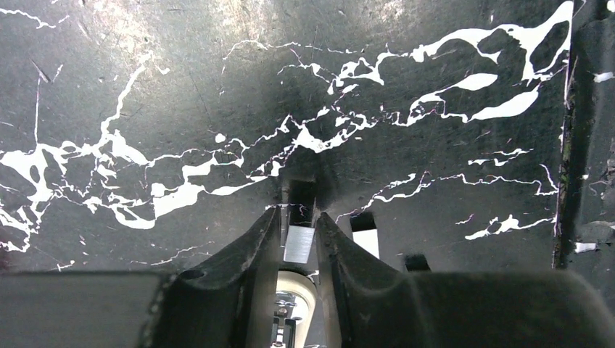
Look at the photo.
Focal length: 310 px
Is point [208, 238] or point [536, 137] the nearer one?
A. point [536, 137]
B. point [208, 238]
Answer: A
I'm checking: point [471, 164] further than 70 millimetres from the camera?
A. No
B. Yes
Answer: B
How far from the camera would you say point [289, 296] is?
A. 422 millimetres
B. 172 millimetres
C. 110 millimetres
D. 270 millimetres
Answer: B
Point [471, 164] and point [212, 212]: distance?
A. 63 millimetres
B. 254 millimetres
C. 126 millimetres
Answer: C
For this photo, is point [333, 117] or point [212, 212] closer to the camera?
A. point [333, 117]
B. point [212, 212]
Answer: A
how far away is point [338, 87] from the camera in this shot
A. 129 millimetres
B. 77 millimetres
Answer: A
